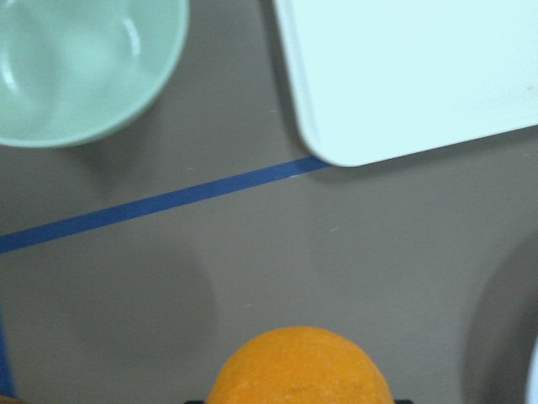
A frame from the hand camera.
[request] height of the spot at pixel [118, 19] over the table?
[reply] 1.1 in
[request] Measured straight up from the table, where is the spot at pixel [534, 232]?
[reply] 0.0 in
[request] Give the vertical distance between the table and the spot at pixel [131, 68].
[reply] 1.0 in
